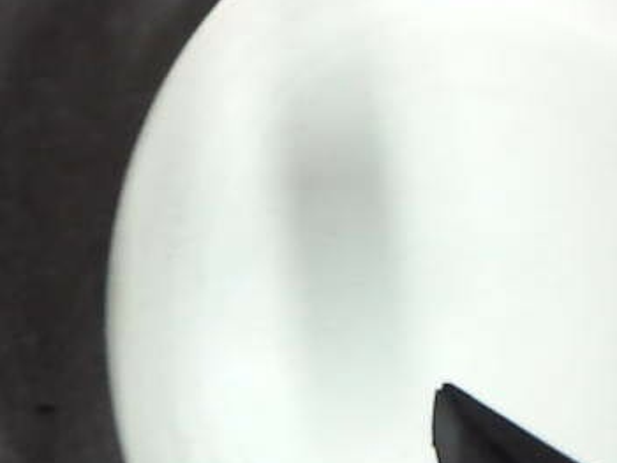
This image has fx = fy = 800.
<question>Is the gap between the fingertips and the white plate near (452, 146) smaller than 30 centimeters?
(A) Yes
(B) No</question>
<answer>A</answer>
